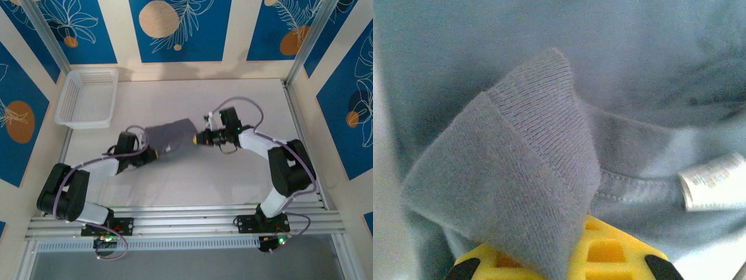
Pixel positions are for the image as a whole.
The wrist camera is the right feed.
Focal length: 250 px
Question: Estimate how far from the lens the spot at pixel (646,252) is. (in cm) Answer in JSON.
Answer: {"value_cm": 6.5}

Question: What's the camera's distance to the spot at pixel (506,162), in cm? Answer in JSON.
Answer: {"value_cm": 6.2}

Question: Give the depth of the spot at pixel (636,56) relative to the camera. (in cm) Answer in JSON.
Answer: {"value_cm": 17.0}

Question: Along the viewing direction, how far away is the spot at pixel (536,150), in cm? Answer in JSON.
Answer: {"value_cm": 6.5}

Question: Estimate the distance from the camera to the spot at pixel (493,225). (in cm) Answer in JSON.
Answer: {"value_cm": 6.1}

Question: Looking at this photo, what's the depth of the spot at pixel (539,202), in cm? Answer in JSON.
Answer: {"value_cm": 6.1}

